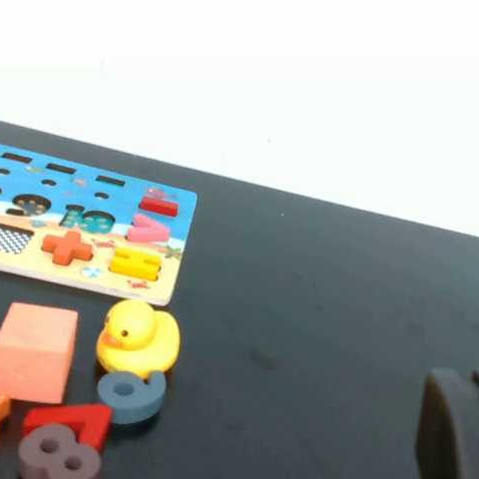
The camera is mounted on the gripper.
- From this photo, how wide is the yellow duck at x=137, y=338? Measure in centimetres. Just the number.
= 4.4
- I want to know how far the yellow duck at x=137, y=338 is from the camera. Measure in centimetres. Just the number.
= 31.1
